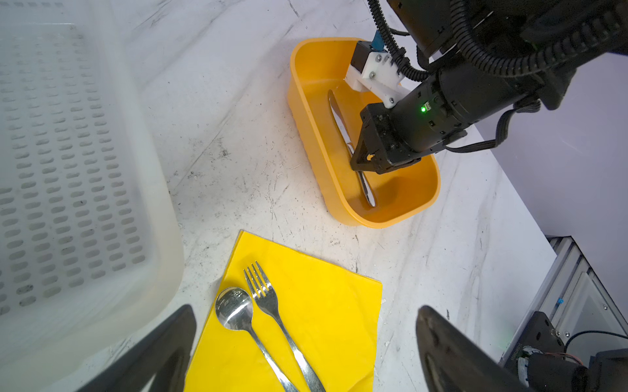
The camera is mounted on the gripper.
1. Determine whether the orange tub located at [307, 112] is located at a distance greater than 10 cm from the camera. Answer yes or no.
yes
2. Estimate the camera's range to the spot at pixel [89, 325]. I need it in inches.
Looks like 4.9 in.
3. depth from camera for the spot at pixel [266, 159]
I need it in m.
The depth is 0.293 m.
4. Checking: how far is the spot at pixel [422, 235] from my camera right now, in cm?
Roughly 34.7 cm from the viewpoint.
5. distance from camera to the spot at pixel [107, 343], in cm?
12.3 cm from the camera.
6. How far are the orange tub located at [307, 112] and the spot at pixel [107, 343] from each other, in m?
Close to 0.239 m.
